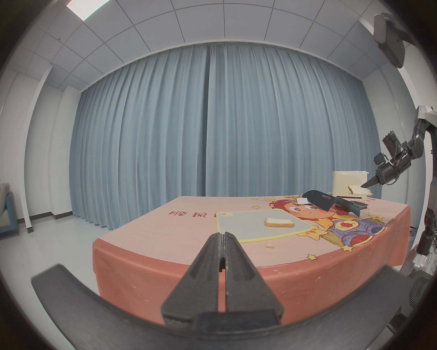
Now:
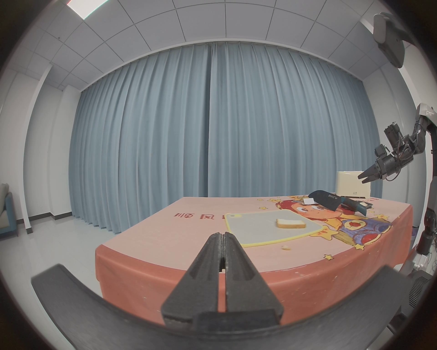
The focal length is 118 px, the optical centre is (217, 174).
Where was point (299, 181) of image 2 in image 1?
[297, 181]
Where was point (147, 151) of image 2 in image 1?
[146, 151]
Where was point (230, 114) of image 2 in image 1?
[228, 114]
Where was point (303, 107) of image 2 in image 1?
[301, 108]
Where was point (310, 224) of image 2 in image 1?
[299, 223]
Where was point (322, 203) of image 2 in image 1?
[315, 203]
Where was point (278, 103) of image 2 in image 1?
[276, 103]
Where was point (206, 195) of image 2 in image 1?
[204, 194]
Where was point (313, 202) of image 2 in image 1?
[306, 201]
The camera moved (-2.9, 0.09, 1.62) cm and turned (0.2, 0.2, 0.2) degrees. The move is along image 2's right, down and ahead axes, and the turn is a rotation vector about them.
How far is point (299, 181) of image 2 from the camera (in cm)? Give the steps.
In image 1: (297, 181)
Lens distortion: too large to triangulate
Depth by eye ≈ 113.6 cm
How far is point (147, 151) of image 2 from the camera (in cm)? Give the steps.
In image 1: (146, 151)
Lens distortion: too large to triangulate
Depth by eye ≈ 128.0 cm
